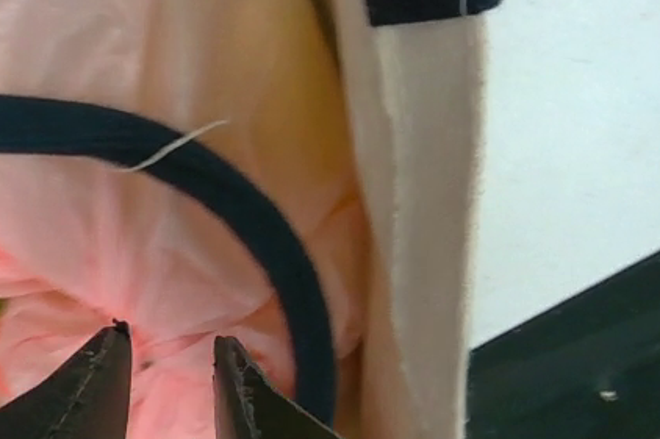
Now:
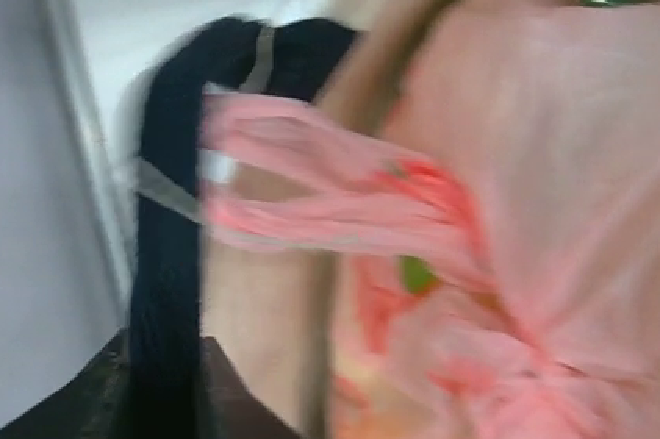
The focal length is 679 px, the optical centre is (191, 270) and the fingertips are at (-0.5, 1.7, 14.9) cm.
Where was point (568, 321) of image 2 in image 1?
[141, 295]
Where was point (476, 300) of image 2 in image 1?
[52, 303]
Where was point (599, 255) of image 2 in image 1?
[122, 209]
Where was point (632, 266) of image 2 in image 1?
[160, 208]
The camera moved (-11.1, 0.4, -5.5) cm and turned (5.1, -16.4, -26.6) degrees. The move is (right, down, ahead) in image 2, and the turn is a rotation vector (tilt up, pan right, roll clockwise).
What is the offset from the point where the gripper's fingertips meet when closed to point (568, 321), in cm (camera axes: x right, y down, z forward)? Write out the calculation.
In image 1: (141, 295)
Lens distortion: small
Without the rotation = (141, 295) rotated by (-5.1, 16.4, 26.6) degrees = (311, 375)
Parallax in x = 311 − 568 = -257 px
Pixels from centre = 311 − 191 = 120 px
Depth = (focal length × move right − pixels from centre × move ahead) / parallax = (679 × (-11.1) − 120 × (-5.5)) / (-257) = (-7536.9 − (-660)) / (-257) = -6876.9 / (-257) = 26.8 cm
Right of the camera = (x − centre x) × depth / focal length = (568 − 191) × 26.8 / 679 = 14.9 cm
Down from the camera = (y − centre y) × depth / focal length = (321 − 270) × 26.8 / 679 = 2.0 cm
Offset = (right, down, depth) − fingertips = (14.9, 2.0, 26.8) − (-0.5, 1.7, 14.9) = (15.4, 0.3, 11.9) cm
Would closing now pinch that exact spot? no
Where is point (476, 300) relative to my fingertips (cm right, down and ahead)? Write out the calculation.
In image 1: (52, 303)
Lens distortion: small
Without the rotation = (52, 303) rotated by (-5.1, 16.4, 26.6) degrees = (228, 340)
Parallax in x = 228 − 476 = -248 px
Pixels from centre = 228 − 191 = 37 px
Depth = (focal length × move right − pixels from centre × move ahead) / parallax = (679 × (-11.1) − 37 × (-5.5)) / (-248) = (-7536.9 − (-203.5)) / (-248) = -7333.4 / (-248) = 29.6 cm
Right of the camera = (x − centre x) × depth / focal length = (476 − 191) × 29.6 / 679 = 12.4 cm
Down from the camera = (y − centre y) × depth / focal length = (300 − 270) × 29.6 / 679 = 1.3 cm
Offset = (right, down, depth) − fingertips = (12.4, 1.3, 29.6) − (-0.5, 1.7, 14.9) = (12.9, -0.4, 14.7) cm
Would closing now pinch that exact spot? no
